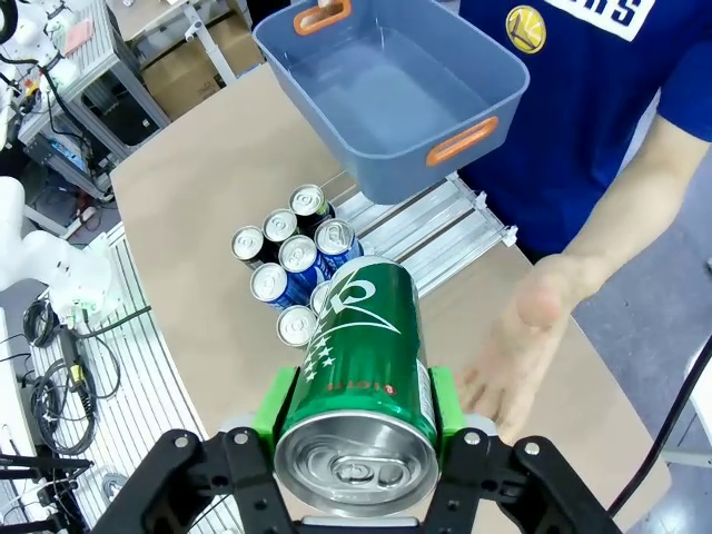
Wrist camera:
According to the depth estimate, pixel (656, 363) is 1.273m from the camera.
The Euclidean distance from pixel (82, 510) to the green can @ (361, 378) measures 1.065m.
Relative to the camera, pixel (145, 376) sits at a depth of 0.798m.
